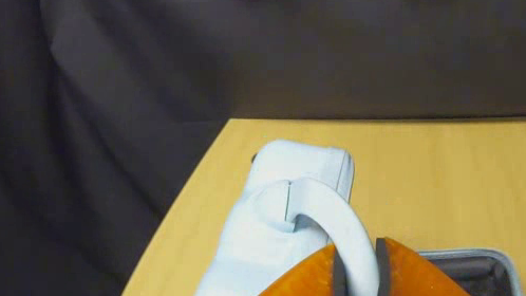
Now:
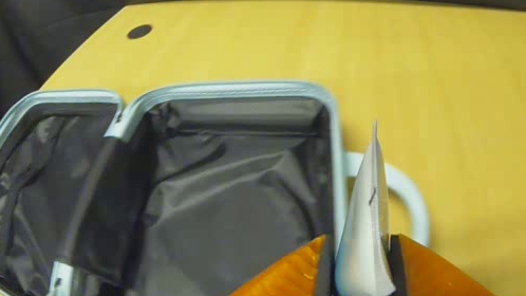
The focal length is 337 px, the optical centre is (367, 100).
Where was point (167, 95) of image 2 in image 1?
hidden
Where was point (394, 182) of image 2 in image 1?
out of view
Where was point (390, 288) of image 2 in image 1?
on the gripper
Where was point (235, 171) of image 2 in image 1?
out of view
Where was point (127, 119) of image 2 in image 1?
out of view
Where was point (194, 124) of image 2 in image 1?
out of view
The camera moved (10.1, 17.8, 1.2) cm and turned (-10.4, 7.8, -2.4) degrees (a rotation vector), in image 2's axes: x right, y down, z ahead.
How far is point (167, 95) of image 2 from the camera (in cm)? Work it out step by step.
Match in image 1: hidden, so can't triangulate
Estimated depth ≈ 32.3 cm
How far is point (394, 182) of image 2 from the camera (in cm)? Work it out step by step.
Match in image 1: out of view, so can't triangulate
Estimated depth ≈ 28.3 cm
